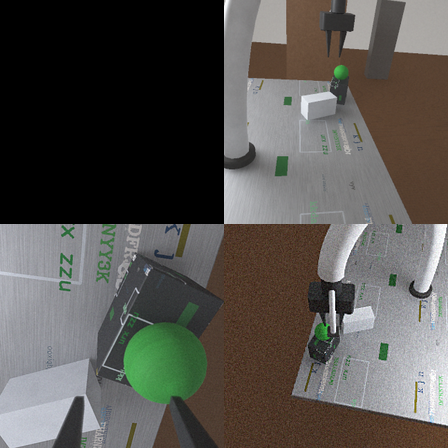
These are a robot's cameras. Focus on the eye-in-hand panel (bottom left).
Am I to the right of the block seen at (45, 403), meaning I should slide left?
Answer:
Yes.
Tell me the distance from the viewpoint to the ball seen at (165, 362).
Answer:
0.134 meters.
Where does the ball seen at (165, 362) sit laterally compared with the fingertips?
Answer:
Right: 0.025 meters.
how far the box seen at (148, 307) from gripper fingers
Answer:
0.088 meters.
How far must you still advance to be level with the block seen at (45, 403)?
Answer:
0.101 meters.
